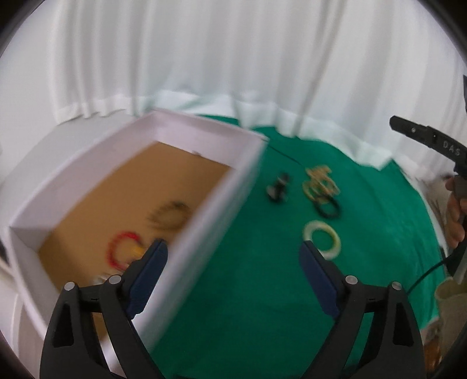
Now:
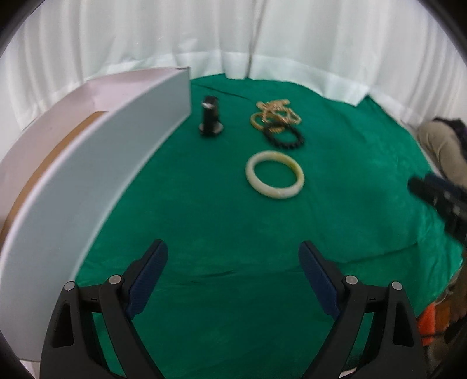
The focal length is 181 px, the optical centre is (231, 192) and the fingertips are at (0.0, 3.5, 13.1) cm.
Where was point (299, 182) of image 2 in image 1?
[336, 247]
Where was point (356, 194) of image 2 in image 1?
[371, 257]
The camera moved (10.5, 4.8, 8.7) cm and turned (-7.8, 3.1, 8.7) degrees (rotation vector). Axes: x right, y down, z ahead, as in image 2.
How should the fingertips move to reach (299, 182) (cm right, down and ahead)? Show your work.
In image 1: (336, 247)
Lens distortion: too large to triangulate
Depth ~ 21.7 cm
Right of the camera ~ 8.5 cm
Down from the camera ~ -1.3 cm
From the fingertips = (right, down, depth) - fingertips = (8.5, -1.3, 21.7) - (0.0, 3.5, 13.1) = (8.5, -4.8, 8.6) cm
Is that point where the fingertips would close? no
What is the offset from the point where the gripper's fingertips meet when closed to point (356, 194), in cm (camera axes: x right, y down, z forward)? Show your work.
In image 1: (371, 257)
Lens distortion: too large to triangulate
Depth ~ 22.0 cm
Right of the camera ~ 18.5 cm
Down from the camera ~ 0.3 cm
From the fingertips = (right, down, depth) - fingertips = (18.5, 0.3, 22.0) - (0.0, 3.5, 13.1) = (18.5, -3.2, 8.9) cm
Is that point where the fingertips would close? no
